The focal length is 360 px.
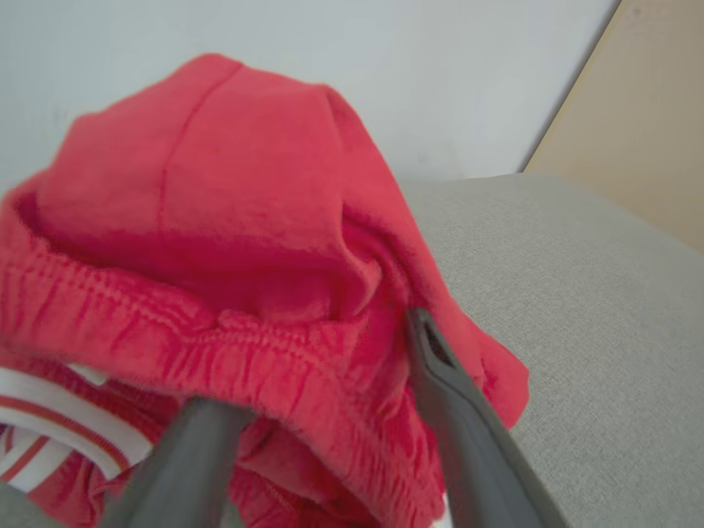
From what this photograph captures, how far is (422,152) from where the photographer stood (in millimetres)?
769

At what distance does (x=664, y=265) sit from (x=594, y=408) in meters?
0.296

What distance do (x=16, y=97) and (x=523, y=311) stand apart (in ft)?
1.761

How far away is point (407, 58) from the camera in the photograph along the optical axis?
613mm

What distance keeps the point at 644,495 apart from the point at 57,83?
601mm

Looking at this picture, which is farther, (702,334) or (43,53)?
(43,53)

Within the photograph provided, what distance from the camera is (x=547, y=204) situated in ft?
1.582

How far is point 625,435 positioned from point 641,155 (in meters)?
0.794

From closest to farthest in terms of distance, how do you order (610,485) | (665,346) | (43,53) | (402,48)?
(610,485), (665,346), (43,53), (402,48)

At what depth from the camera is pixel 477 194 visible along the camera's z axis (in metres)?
0.465

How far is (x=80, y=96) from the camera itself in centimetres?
39.7

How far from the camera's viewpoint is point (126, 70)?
40.9cm

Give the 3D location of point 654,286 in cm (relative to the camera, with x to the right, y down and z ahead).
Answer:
(30.8, 2.2, 36.2)

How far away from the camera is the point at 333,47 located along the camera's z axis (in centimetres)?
53.1

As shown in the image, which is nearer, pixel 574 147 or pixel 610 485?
pixel 610 485

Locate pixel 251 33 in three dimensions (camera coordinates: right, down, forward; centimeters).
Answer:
(-12.5, -28.8, 46.2)

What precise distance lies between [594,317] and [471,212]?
0.562 ft

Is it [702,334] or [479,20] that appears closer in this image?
[702,334]

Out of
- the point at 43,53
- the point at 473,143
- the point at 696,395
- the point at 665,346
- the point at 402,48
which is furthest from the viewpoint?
the point at 473,143

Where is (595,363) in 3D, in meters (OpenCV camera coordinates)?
(0.173, 0.070, 0.250)

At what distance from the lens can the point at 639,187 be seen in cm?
77.8

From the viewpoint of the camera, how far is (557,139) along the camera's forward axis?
0.885 m

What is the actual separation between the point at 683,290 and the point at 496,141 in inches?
24.30
